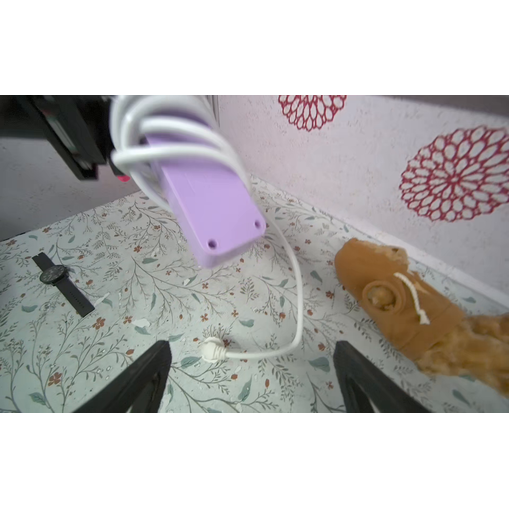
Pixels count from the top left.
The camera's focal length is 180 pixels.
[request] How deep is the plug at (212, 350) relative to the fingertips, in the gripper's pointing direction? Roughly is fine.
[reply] 13 cm
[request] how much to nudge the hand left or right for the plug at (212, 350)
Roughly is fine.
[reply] 7 cm to the left
